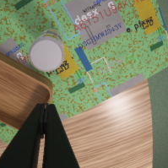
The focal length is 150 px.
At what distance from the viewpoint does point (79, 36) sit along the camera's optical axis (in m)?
0.34

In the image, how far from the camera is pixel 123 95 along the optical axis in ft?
1.40

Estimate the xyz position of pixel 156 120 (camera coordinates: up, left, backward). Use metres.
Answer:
(-0.410, -0.852, -1.623)

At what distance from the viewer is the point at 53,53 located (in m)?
0.21

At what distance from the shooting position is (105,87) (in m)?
0.40

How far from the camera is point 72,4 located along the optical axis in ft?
0.99

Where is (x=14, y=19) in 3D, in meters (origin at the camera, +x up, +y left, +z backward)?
(0.144, 0.149, -0.295)

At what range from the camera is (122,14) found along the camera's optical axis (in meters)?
0.33

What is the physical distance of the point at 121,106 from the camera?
1.452ft

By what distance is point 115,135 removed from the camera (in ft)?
1.62

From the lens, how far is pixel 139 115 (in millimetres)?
470

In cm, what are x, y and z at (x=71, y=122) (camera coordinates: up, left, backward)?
(-11.4, 3.6, -44.2)
